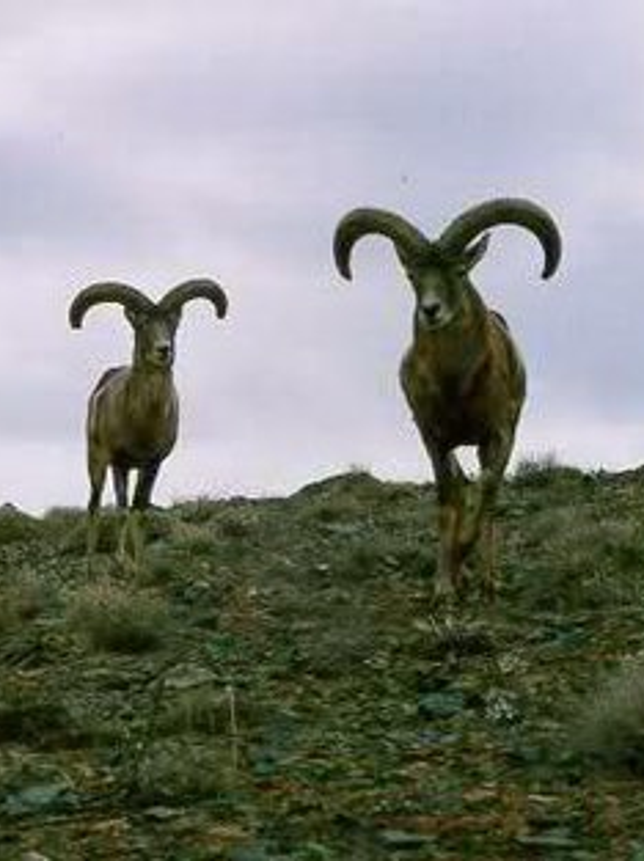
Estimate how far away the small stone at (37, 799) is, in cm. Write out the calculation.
Edges: (1, 807), (71, 790)
Physical span ≈ 35.2 cm
Span in the image = sqrt((71 - 1)^2 + (807 - 790)^2) = 72 px
Focal length ≈ 1660 px
Distance = focal length * physical span / span in the image = 1660 * 35.2 / 72 = 811.6 cm
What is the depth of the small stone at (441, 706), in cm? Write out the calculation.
Edges: (417, 704), (465, 704)
Physical span ≈ 28.0 cm
Span in the image = 465 - 417 = 48 px
Distance = focal length * physical span / span in the image = 1660 * 28.0 / 48 = 968.3 cm
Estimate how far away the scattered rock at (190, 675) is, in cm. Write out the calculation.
Edges: (161, 684), (217, 675)
Physical span ≈ 37.7 cm
Span in the image = sqrt((217 - 161)^2 + (684 - 675)^2) = 57 px
Distance = focal length * physical span / span in the image = 1660 * 37.7 / 57 = 1097.9 cm
